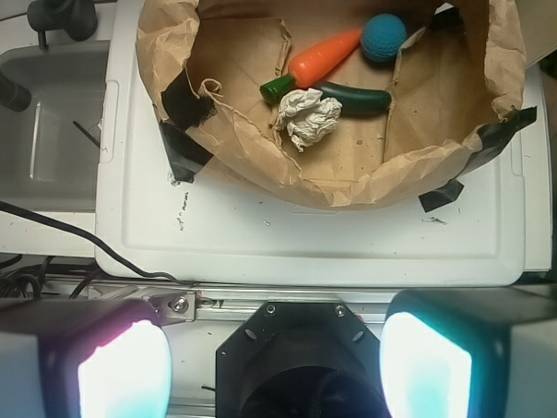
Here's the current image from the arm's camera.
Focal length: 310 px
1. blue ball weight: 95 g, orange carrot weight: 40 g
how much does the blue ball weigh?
95 g
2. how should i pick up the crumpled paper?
pinch it gently from above, since it's light and squashes easily.
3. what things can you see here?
there's a toy carrot, a blue ball, a dark green cucumber-like thing and a crumpled bit of paper in a brown paper bag, on a white lid with a grey bin beside it.
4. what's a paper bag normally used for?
it's normally used for carrying or holding things like groceries.
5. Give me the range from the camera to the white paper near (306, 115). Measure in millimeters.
240 mm
